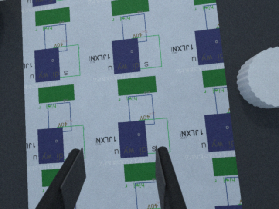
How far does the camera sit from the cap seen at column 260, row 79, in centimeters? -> 15.8
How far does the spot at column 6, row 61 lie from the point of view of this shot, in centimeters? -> 20.3
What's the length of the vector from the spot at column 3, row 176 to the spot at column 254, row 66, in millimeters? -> 268
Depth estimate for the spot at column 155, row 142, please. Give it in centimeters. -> 18.2
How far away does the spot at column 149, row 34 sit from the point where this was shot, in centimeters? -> 19.1
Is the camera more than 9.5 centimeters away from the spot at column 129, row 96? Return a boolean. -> true
